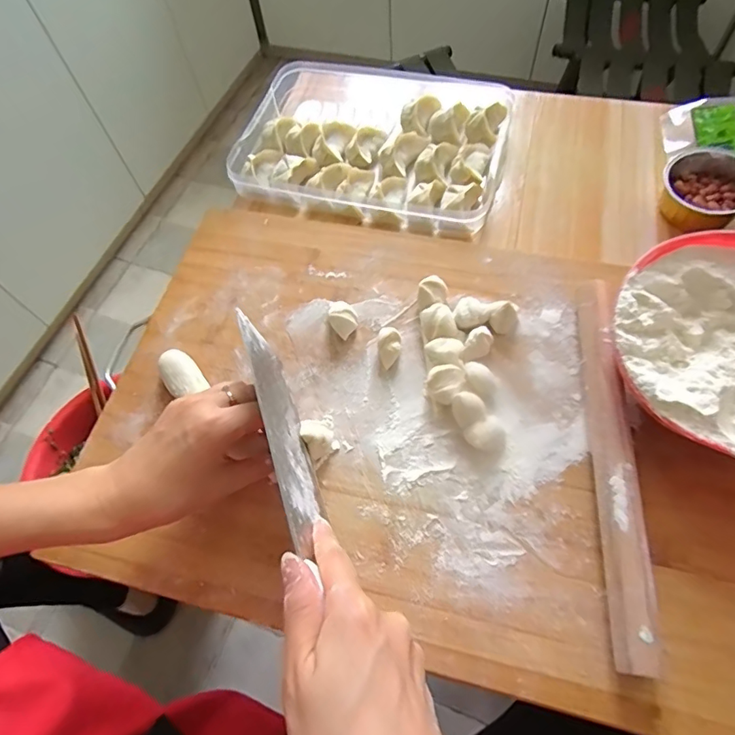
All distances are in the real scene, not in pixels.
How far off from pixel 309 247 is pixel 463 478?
25.6 centimetres

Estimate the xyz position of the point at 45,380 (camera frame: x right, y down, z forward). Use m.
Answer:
(-0.704, 0.028, 1.076)

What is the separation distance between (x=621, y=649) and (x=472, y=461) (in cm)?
14.0

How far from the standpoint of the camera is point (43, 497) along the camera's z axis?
11.21 inches

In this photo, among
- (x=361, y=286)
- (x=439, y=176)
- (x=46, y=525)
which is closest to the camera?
(x=46, y=525)

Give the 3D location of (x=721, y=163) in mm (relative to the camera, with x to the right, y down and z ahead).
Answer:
(335, -193, 466)

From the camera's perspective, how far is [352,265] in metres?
0.454

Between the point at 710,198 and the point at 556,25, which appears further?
the point at 556,25

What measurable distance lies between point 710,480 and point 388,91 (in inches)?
20.58

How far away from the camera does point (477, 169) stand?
1.646ft

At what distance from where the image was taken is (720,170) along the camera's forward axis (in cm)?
46.8

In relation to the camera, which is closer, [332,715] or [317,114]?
[332,715]

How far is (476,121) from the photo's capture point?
0.527 meters

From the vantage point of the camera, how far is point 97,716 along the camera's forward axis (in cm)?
46.1

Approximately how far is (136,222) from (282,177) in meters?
0.942

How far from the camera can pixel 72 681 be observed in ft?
1.572

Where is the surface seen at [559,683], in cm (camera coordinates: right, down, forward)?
(11.6, 19.1, 29.7)

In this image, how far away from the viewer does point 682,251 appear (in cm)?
36.2

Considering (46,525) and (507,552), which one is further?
(507,552)

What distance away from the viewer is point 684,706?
287mm

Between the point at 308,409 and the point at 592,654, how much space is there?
0.815 ft

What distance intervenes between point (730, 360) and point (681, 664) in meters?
0.197

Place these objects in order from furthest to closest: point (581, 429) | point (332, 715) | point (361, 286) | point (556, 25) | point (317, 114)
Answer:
point (556, 25), point (317, 114), point (361, 286), point (581, 429), point (332, 715)
